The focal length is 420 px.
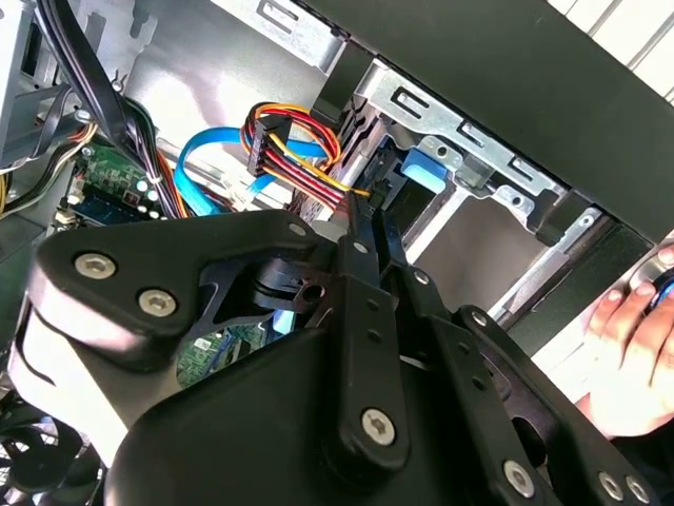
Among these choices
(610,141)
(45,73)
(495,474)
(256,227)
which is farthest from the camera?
(45,73)

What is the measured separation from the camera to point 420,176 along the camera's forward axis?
148 mm

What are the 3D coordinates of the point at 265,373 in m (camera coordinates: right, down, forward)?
(-0.013, 0.022, 0.075)

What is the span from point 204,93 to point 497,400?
277 mm

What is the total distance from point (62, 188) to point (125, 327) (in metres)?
0.31

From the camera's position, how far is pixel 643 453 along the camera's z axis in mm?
506

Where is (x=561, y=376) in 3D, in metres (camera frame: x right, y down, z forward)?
(0.230, 0.129, 0.420)

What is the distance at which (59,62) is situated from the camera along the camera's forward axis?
169 mm

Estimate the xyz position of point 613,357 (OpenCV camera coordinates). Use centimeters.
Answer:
(24.2, 9.4, 35.9)

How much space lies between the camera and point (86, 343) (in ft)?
0.23

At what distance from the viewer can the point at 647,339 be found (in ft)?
1.10

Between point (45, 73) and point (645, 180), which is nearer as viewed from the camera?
point (645, 180)

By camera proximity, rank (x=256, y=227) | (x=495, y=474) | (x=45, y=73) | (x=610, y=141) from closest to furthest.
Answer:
(x=495, y=474)
(x=256, y=227)
(x=610, y=141)
(x=45, y=73)

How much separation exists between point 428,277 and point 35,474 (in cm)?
34.6

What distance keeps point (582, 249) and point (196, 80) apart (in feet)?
0.84

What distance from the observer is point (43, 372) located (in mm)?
75

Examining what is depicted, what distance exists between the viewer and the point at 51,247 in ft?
0.23

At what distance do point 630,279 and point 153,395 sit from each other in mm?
413

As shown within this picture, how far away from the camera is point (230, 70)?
28.2cm

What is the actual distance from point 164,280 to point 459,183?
0.12 m

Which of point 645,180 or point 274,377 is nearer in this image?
point 274,377

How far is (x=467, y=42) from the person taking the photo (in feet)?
0.39

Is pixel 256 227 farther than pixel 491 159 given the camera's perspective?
No
